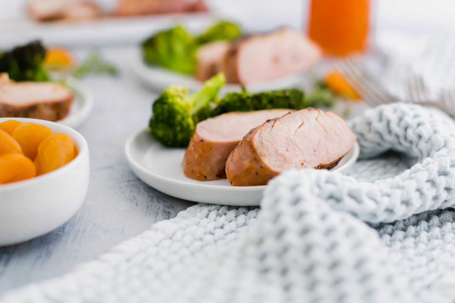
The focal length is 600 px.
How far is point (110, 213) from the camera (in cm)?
39.8
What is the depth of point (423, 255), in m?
0.355
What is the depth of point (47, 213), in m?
0.349
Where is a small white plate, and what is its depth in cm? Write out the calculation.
Pixel: (190, 189)
Edge pixels: (130, 165), (345, 171)
Span in pixels = √((345 - 130)² + (171 - 165)²) = 215 px
Real span ≈ 14.9 cm
Depth = focal length · real span / span in pixels = 600 · 14.9 / 215 = 41.6 cm
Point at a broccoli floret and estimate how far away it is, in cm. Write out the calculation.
Pixel: (261, 101)
Edge pixels: (212, 110), (304, 98)
Span in pixels = √((304 - 212)² + (110 - 98)²) = 93 px
Real span ≈ 7.4 cm
Depth = focal length · real span / span in pixels = 600 · 7.4 / 93 = 47.7 cm
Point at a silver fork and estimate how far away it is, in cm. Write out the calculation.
Pixel: (364, 82)
Edge pixels: (339, 60), (391, 102)
Span in pixels = √((391 - 339)² + (102 - 60)²) = 67 px
Real span ≈ 6.0 cm
Depth = focal length · real span / span in pixels = 600 · 6.0 / 67 = 53.7 cm
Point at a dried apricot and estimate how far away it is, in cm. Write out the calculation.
Pixel: (54, 153)
Edge pixels: (36, 171), (69, 137)
Span in pixels = √((69 - 36)² + (171 - 137)²) = 47 px
Real span ≈ 2.8 cm
Depth = focal length · real span / span in pixels = 600 · 2.8 / 47 = 35.7 cm
